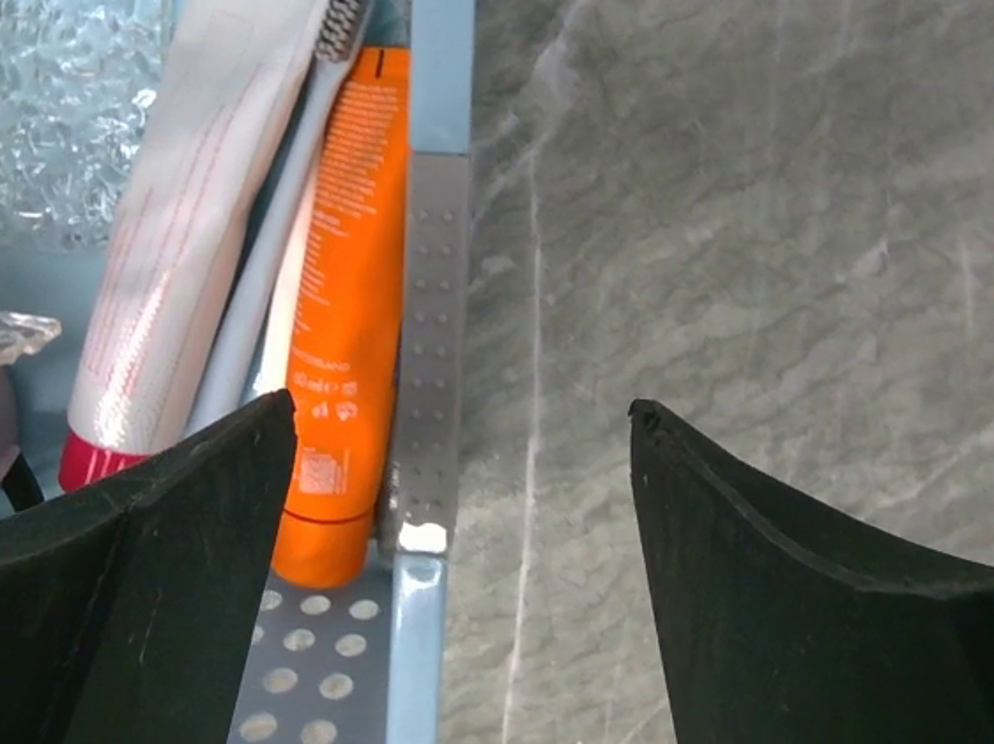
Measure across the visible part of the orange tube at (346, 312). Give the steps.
Real size ≈ 14.9 cm
Endpoints: (324, 586), (369, 47)
Apparent size = √((369 - 324)² + (586 - 47)²) = 541 px
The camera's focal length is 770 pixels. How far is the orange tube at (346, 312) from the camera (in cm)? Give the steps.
Distance from the camera = focal length × real size / apparent size = 770 × 14.9 / 541 = 21.2 cm
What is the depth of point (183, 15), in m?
0.202
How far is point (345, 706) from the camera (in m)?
0.192
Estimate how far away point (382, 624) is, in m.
0.214
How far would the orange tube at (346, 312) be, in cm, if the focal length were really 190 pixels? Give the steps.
Distance from the camera = focal length × real size / apparent size = 190 × 14.9 / 541 = 5.2 cm
